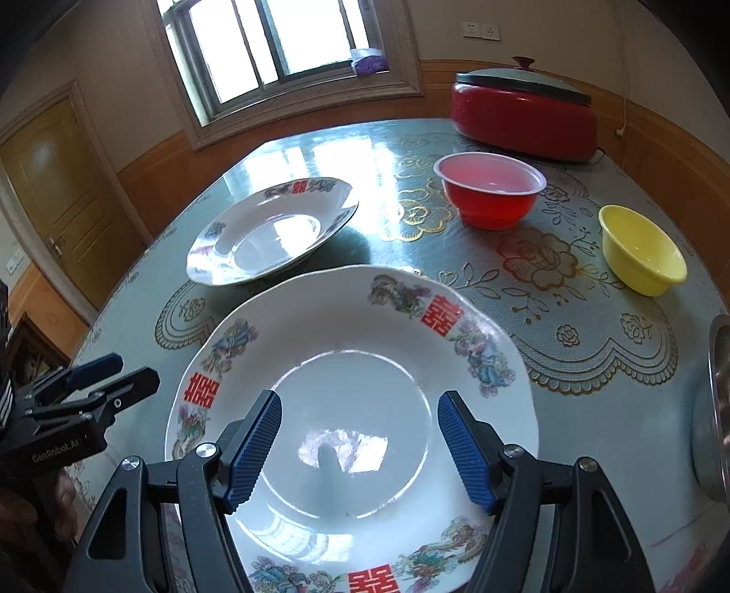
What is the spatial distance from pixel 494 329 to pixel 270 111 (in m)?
1.586

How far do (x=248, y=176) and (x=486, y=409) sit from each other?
619 millimetres

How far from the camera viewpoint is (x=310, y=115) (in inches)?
44.68

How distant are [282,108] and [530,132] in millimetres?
1300

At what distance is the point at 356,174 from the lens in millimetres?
401

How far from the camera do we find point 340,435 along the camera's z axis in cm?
15.4

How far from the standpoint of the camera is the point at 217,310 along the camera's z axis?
0.848ft

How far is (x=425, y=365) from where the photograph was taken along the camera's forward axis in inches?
6.40

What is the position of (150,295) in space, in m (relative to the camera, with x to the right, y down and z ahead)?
(-0.295, -0.031, 0.314)

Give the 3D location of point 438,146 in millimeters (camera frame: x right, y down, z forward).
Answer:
(148, -322, 442)

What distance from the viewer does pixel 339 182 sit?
0.300m

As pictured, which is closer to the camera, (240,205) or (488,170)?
(488,170)

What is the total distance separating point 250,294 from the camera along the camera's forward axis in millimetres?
263

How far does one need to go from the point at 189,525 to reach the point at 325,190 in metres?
0.334

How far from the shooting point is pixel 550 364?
0.520 feet

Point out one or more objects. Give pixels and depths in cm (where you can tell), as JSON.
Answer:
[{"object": "matching single plate", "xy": [274, 228], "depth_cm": 31.3}, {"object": "yellow bowl", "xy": [641, 249]}, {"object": "steel bowl", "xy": [712, 411]}, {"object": "red bowl", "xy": [491, 192], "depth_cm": 20.3}, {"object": "red lidded cooker", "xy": [525, 119], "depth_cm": 32.1}]

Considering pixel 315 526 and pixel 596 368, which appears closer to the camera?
pixel 315 526

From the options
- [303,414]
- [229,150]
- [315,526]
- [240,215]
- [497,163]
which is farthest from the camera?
[229,150]
